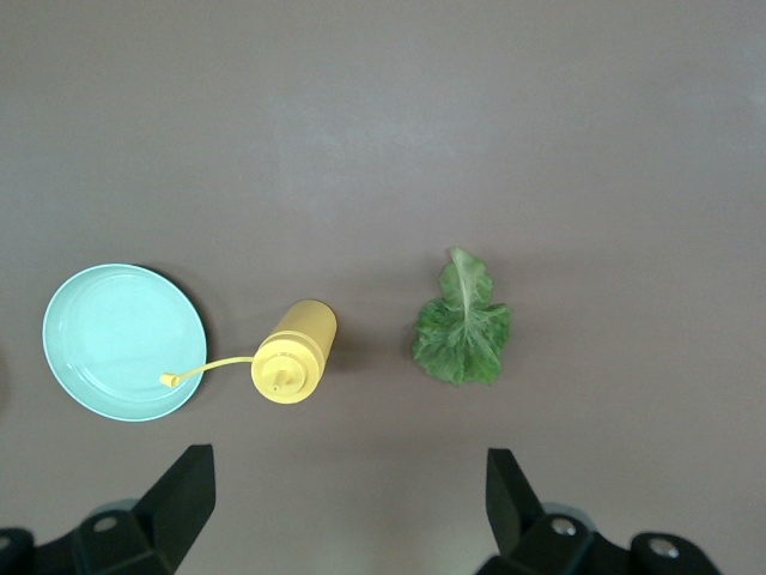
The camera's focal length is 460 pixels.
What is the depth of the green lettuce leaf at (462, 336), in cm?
57.0
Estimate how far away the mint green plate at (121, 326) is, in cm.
55.7
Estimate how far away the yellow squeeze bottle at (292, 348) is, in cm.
41.5
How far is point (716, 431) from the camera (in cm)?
59.5
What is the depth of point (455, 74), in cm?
51.5
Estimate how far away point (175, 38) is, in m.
0.51
